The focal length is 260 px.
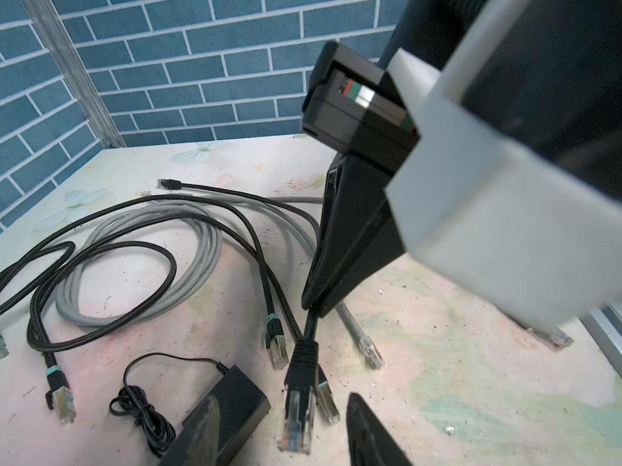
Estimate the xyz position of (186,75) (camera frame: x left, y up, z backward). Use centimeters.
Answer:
(25.8, 29.8, -53.0)

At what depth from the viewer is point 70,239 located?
0.339 meters

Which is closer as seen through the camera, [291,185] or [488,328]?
[488,328]

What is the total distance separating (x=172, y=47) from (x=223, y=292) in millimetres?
490

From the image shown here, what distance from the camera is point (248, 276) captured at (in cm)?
27.9

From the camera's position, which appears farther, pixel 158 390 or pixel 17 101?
pixel 17 101

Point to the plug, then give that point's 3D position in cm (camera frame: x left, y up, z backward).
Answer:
(295, 415), at (0.6, -6.3, -9.1)

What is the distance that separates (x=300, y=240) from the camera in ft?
1.037

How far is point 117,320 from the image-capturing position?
0.203m

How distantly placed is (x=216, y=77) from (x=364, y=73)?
1.747 feet

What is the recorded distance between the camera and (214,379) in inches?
7.89

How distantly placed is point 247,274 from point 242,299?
0.100ft

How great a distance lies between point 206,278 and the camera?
10.84 inches

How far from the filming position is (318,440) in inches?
6.71

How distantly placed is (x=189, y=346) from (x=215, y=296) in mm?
53

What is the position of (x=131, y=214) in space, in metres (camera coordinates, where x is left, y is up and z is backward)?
(0.253, 0.023, -0.341)

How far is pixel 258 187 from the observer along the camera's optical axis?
0.405 metres

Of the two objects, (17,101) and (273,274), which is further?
(17,101)
